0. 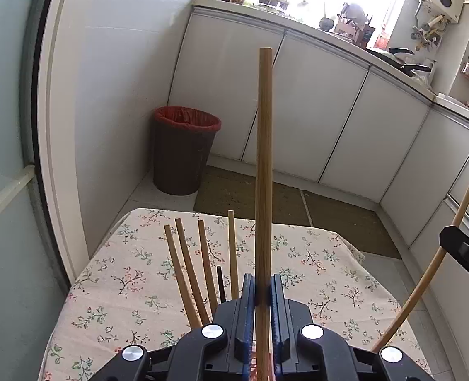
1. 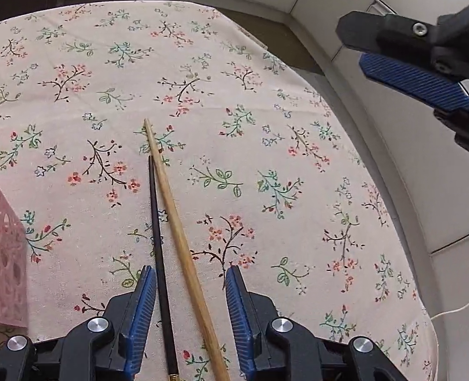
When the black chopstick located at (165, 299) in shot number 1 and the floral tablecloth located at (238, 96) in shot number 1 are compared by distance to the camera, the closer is the black chopstick.
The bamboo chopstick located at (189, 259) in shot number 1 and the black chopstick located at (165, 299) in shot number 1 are 1.3 in apart.
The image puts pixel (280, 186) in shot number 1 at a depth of 9.5 in.
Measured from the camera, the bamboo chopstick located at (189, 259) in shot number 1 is 7.0 in away.
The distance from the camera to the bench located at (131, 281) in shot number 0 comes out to 13.8 in.
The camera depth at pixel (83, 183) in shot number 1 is 6.9 in.
